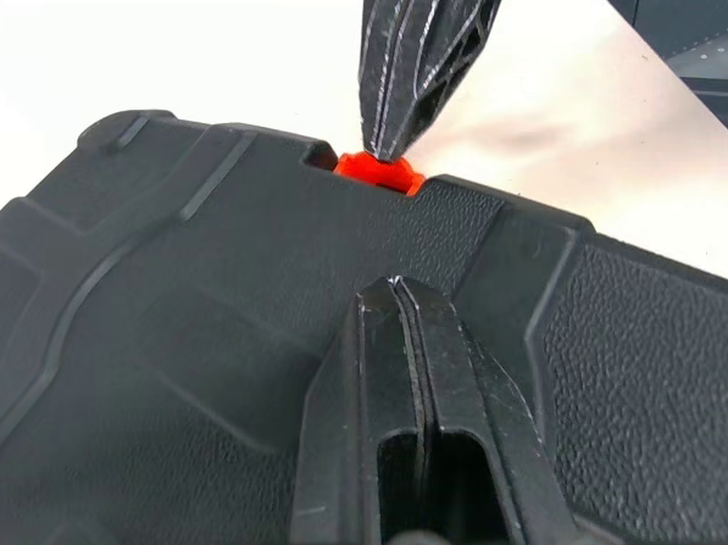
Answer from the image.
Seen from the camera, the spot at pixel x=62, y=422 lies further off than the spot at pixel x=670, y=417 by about 1.2 inches.
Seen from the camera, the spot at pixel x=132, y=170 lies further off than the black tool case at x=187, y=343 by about 1.6 inches.
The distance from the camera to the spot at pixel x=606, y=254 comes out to 4.0 inches.
